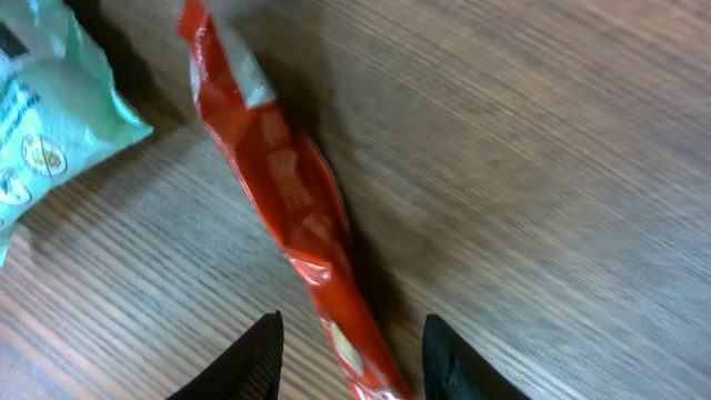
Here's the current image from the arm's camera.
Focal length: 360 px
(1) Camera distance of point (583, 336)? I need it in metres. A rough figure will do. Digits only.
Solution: 0.10
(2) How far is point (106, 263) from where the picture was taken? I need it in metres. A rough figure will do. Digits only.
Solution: 0.15
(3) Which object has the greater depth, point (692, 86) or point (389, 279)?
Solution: point (389, 279)
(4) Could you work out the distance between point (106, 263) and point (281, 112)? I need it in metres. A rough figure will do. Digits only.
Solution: 0.12
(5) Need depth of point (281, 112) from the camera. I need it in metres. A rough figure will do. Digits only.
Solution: 0.09
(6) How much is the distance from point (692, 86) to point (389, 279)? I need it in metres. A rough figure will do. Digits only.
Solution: 0.09
